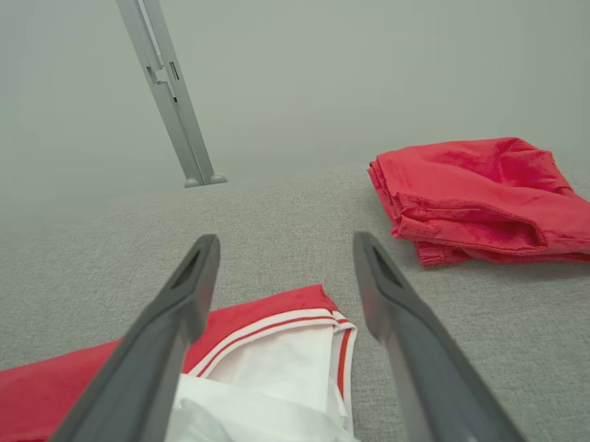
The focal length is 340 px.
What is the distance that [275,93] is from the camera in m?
0.713

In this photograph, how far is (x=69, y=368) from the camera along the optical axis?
218mm

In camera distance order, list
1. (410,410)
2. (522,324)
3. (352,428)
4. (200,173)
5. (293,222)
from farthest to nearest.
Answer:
(200,173) > (293,222) > (522,324) > (352,428) > (410,410)

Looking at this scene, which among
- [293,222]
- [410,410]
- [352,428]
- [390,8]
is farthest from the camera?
[390,8]

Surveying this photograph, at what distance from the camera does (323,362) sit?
19.4cm

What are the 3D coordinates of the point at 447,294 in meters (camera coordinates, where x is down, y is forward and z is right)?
(0.052, 0.244, 0.107)

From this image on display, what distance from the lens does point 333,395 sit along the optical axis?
18.4cm

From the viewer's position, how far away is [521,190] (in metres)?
0.268

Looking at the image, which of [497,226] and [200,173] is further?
[200,173]

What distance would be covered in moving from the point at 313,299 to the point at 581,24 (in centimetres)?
80.2

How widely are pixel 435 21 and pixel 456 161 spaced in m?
0.469

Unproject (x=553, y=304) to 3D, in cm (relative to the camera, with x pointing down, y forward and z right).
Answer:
(5.5, 22.7, 16.9)

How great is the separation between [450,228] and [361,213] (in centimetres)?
10.6

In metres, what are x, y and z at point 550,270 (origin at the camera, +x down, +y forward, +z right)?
(0.036, 0.249, 0.183)

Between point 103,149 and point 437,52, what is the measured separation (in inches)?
30.37

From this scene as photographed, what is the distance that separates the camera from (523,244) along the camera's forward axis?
0.235 meters

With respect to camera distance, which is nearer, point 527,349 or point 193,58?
point 527,349

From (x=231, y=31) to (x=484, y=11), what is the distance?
48.2cm

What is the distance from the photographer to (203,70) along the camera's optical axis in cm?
68.7

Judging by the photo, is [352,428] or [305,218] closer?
[352,428]

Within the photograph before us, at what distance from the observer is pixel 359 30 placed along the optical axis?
65.1 cm

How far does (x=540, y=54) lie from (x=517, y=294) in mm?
671

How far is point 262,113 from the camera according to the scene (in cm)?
73.7
